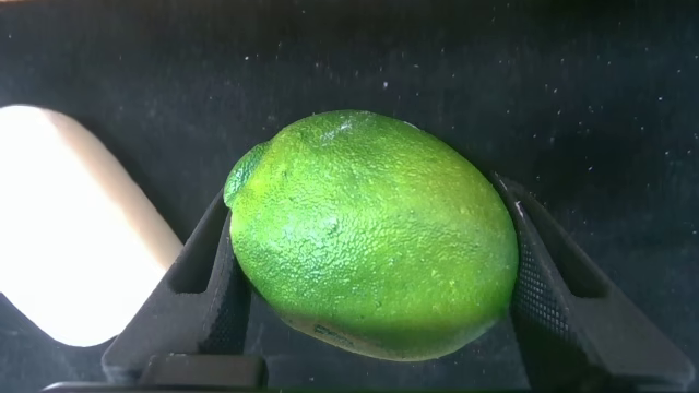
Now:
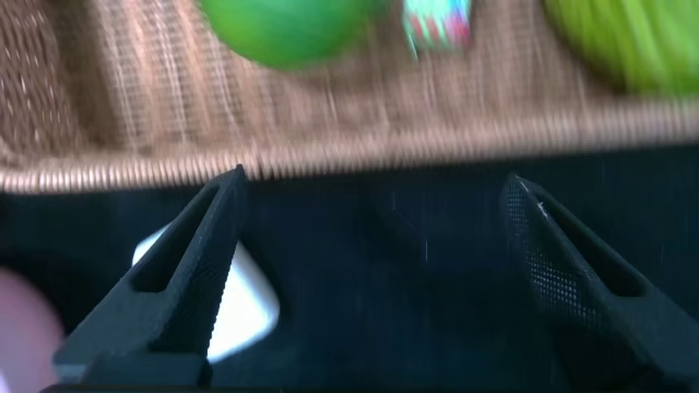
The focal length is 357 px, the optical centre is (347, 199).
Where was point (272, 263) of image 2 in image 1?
[171, 198]
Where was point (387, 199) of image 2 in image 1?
[373, 75]
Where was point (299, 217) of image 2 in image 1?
[210, 114]
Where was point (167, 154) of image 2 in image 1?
out of view
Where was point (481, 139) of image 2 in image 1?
out of view
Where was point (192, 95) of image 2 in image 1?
out of view
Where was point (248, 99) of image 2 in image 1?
out of view
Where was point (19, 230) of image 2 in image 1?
out of view
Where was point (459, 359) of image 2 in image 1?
[487, 357]
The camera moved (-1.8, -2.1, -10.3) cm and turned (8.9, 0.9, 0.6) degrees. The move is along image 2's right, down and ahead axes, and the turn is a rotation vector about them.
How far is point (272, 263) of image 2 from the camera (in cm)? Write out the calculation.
Same point in image 1: (171, 198)
Lens distortion: small
With the camera's turn undone = (171, 198) rotated by (-8.9, -0.9, -0.6) degrees = (162, 256)
Shift in x = 162 − 272 = -110 px
Pixels from centre = 162 − 347 = -185 px
Depth = (focal length × move right − pixels from centre × move ahead) ÷ shift = (357 × (-1.8) − (-185) × (-10.3)) ÷ (-110) = (-642.6 − 1905.5) ÷ (-110) = -2548.1 ÷ (-110) = 23.2 cm
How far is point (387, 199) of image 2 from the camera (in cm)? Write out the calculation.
Same point in image 1: (373, 75)
Lens distortion: small
With the camera's turn undone = (373, 75) rotated by (-8.9, -0.9, -0.6) degrees = (365, 134)
Shift in y = 134 − 199 = -65 px
Pixels from centre = 134 − 199 = -65 px
Depth = (focal length × move down − pixels from centre × move ahead) ÷ shift = (357 × (-2.1) − (-65) × (-10.3)) ÷ (-65) = (-749.7 − 669.5) ÷ (-65) = -1419.2 ÷ (-65) = 21.8 cm
